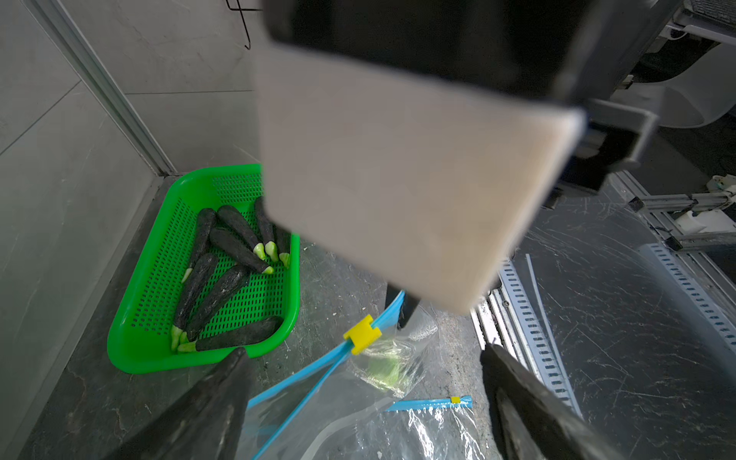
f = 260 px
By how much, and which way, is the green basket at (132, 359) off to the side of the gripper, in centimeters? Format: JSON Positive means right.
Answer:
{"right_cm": -32.6}
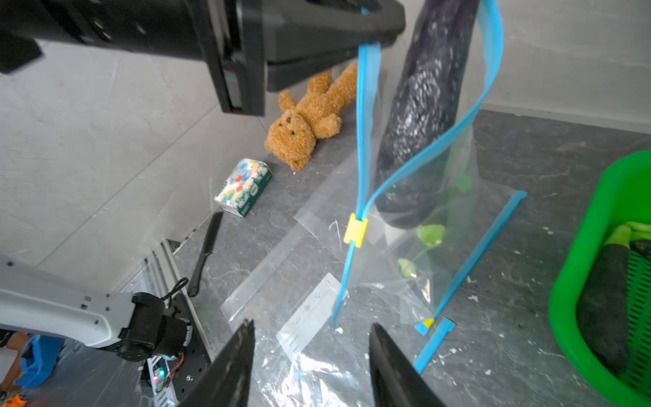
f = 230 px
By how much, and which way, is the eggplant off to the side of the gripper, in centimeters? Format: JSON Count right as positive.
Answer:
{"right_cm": 5.4}
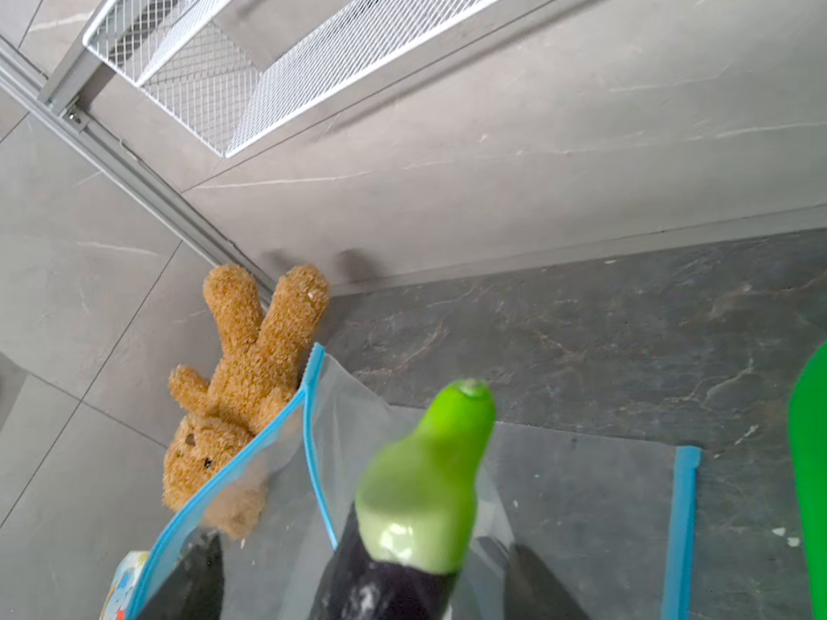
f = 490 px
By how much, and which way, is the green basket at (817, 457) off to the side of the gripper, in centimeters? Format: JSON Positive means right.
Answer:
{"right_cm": 20.3}
